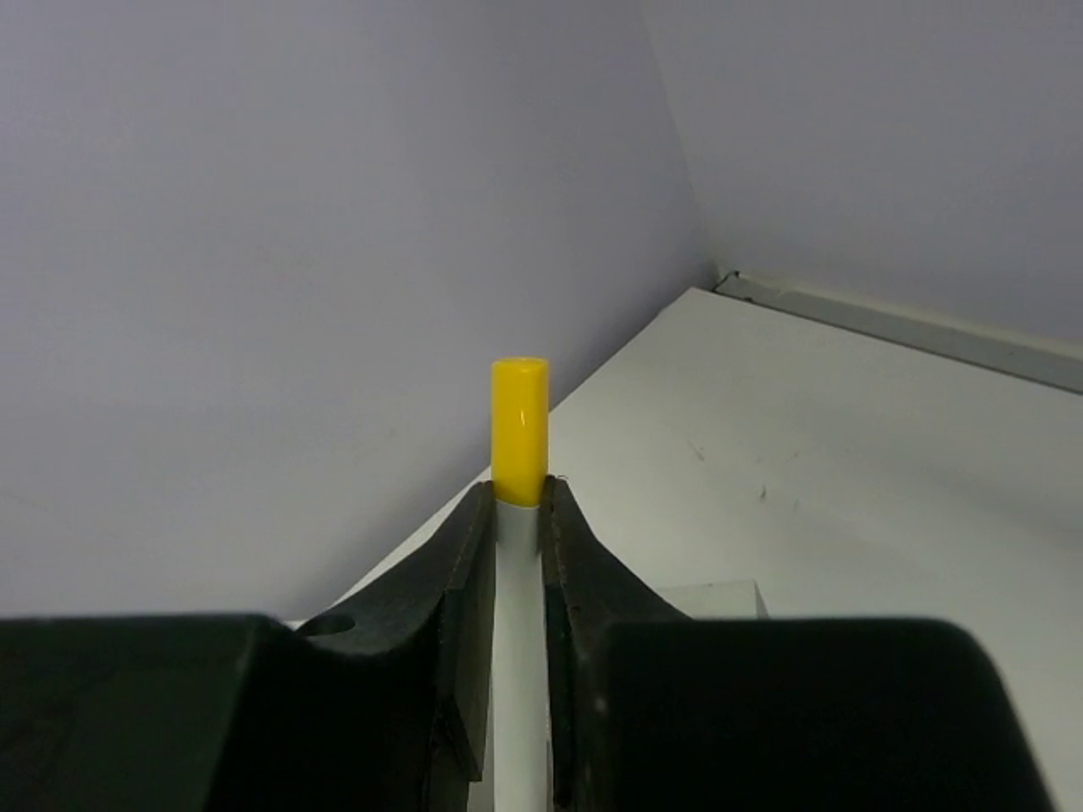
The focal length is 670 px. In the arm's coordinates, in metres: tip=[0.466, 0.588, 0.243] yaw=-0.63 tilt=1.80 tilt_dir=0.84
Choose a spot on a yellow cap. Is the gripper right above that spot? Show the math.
Yellow cap: at (520, 379)
Going straight down, the gripper lands at: (521, 497)
Gap right in the picture ~ 0.011 m
Gap up in the picture ~ 0.005 m
Picture right, in the arm's axes = (cos(yaw), sin(yaw)) = (cos(-0.63), sin(-0.63)) = (0.808, -0.589)
Picture up, in the arm's axes = (-sin(yaw), cos(yaw)) = (0.589, 0.808)
Move = gap right * picture right + gap up * picture up = 0.011 * (0.808, -0.589) + 0.005 * (0.589, 0.808) = (0.012, -0.002) m
Target = tip + move = (0.466, 0.588) + (0.012, -0.002) = (0.478, 0.586) m
Length of the move = sqrt(0.012**2 + (-0.002)**2) = 0.012 m
Lined up (within 0.02 m)? 0.012 < 0.02, so yes
